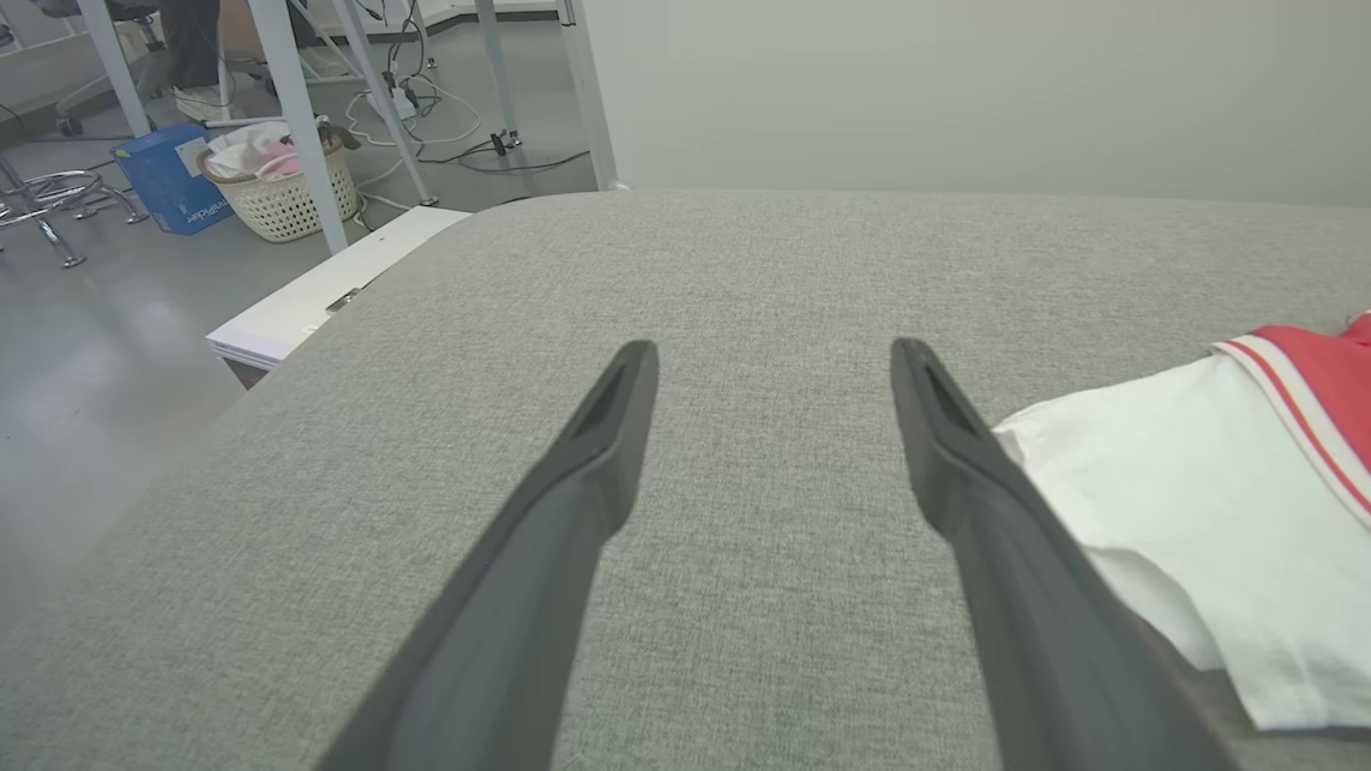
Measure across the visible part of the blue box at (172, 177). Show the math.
Actual size ≈ 21.5 cm
Edge pixels: (154, 132), (194, 232)
Size in the image = √((194 - 154)² + (232 - 132)²) = 108 px
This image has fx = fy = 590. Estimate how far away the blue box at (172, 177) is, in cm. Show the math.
Distance from the camera = focal length × actual size / size in the image = 590 × 21.5 / 108 = 117.5 cm
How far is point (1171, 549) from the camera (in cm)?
17.5
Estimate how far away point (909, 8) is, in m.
0.53
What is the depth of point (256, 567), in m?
0.20
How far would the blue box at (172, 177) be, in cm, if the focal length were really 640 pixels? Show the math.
Distance from the camera = focal length × actual size / size in the image = 640 × 21.5 / 108 = 127.4 cm
